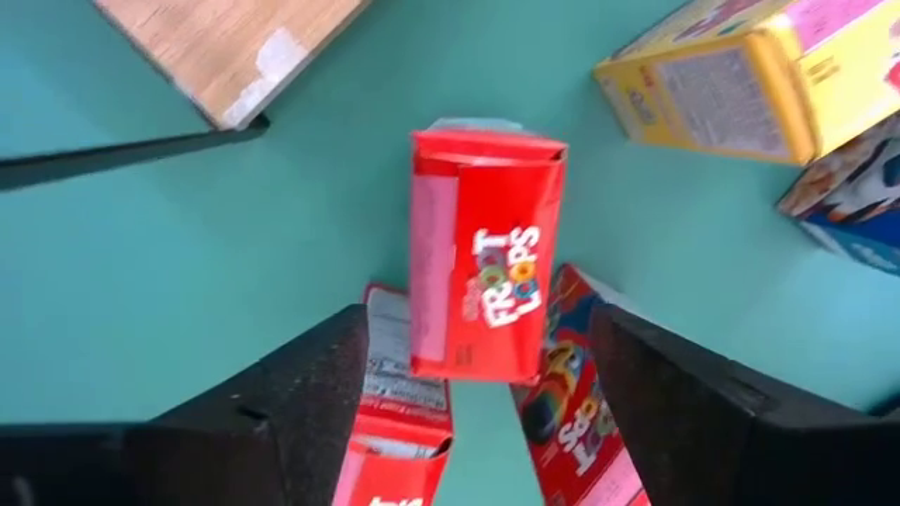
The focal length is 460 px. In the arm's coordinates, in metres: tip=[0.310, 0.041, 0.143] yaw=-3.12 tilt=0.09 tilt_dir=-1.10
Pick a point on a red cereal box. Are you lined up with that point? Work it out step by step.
Red cereal box: pixel (485, 250)
Spot straight below the gripper: (487, 287)
Error right in the image ≈ -0.001 m
Error up in the image ≈ 0.011 m
Image right, in the arm's axes = (cos(yaw), sin(yaw)) = (cos(-3.12), sin(-3.12)) = (-1.000, -0.022)
Image up, in the arm's axes = (-sin(yaw), cos(yaw)) = (0.022, -1.000)
Move = error right * image right + error up * image up = -0.001 * (-1.000, -0.022) + 0.011 * (0.022, -1.000) = (0.001, -0.011) m
Target = tip + move = (0.310, 0.041) + (0.001, -0.011) = (0.311, 0.030) m
Length of the move = sqrt(0.001^2 + (-0.011)^2) = 0.011 m
Lined up (within 0.02 m)? 0.011 < 0.02, so yes
